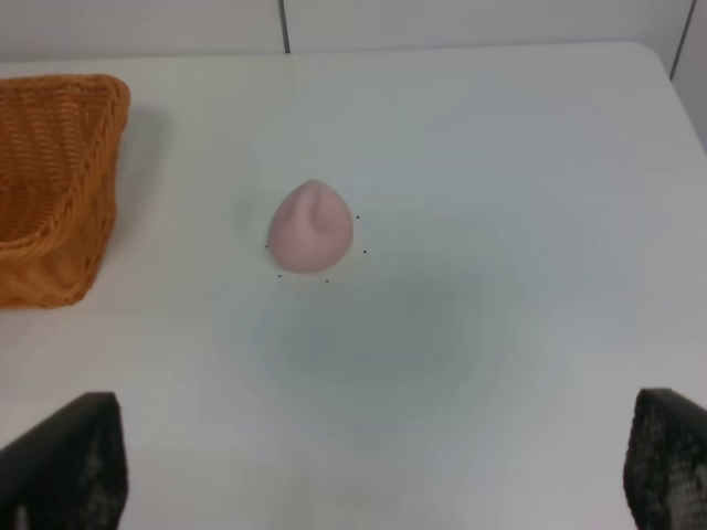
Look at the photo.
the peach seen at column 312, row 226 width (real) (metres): 0.068
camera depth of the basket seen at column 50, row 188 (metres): 0.553
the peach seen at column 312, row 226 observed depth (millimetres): 474
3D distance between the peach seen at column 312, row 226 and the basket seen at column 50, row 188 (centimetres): 23.6
